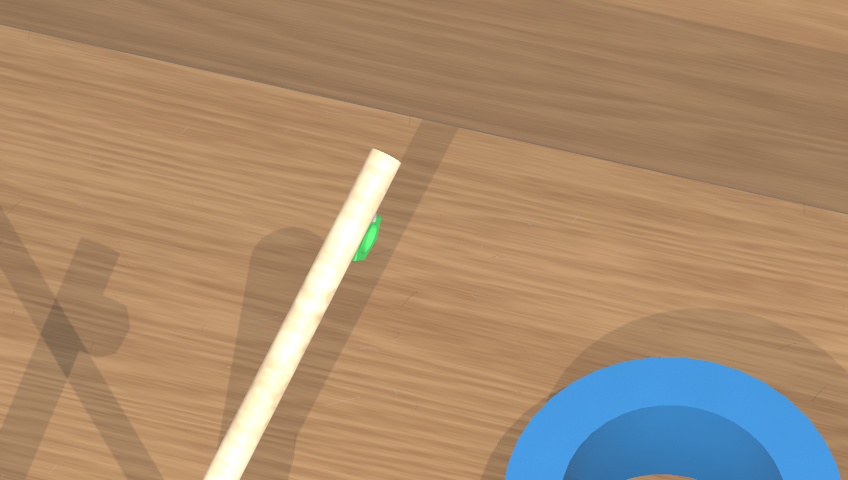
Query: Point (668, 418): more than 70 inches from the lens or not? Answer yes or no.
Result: No
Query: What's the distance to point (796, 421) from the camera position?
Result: 43.8 inches
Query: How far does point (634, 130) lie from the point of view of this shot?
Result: 61.6 inches
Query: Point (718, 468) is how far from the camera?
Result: 44.9 inches
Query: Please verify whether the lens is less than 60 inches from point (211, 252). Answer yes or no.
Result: Yes
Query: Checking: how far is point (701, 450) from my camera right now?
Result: 44.8 inches
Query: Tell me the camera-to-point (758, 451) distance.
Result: 43.8 inches
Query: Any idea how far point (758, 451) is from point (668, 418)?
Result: 1.3 inches
